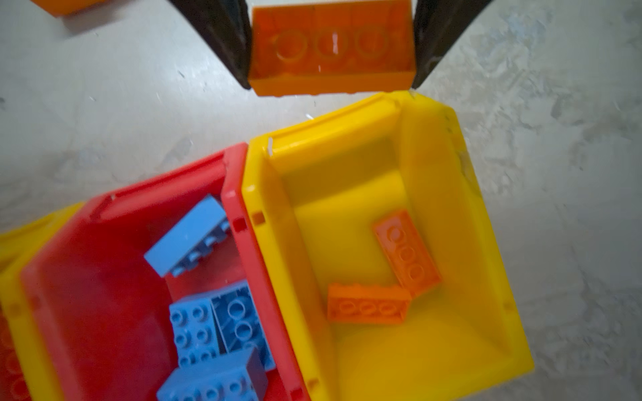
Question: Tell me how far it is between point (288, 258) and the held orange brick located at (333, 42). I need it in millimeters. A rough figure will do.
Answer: 100 mm

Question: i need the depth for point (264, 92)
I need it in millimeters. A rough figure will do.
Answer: 87 mm

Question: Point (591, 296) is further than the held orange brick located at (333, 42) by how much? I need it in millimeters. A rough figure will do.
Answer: 130 mm

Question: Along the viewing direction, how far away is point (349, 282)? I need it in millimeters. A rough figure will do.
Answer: 196 mm

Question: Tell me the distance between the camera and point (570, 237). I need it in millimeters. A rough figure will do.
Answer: 204 mm

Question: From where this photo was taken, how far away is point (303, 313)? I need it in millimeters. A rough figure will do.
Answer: 124 mm

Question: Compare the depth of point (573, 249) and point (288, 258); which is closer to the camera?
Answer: point (288, 258)

